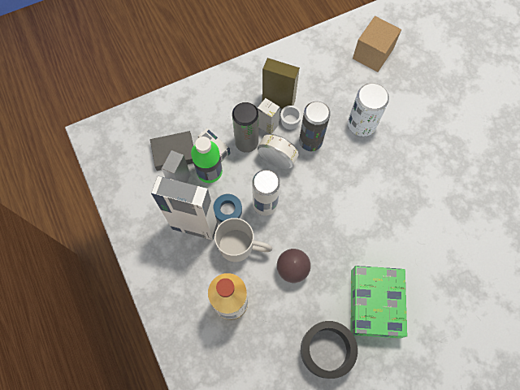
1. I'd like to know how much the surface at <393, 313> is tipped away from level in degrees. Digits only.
0
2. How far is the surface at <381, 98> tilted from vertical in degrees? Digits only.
90
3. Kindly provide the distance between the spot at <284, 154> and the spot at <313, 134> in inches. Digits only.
2.9
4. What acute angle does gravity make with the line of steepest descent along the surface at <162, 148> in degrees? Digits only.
90
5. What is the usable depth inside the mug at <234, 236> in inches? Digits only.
2.7
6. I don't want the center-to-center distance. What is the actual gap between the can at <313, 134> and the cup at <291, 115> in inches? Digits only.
0.7
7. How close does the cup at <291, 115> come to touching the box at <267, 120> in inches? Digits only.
0.2
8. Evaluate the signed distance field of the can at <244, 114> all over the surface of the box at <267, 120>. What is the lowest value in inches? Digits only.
0.8
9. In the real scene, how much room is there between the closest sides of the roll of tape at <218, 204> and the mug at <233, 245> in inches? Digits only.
0.5
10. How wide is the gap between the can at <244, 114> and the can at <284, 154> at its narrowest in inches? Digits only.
0.4
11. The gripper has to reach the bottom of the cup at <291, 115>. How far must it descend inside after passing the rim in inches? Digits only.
1.2
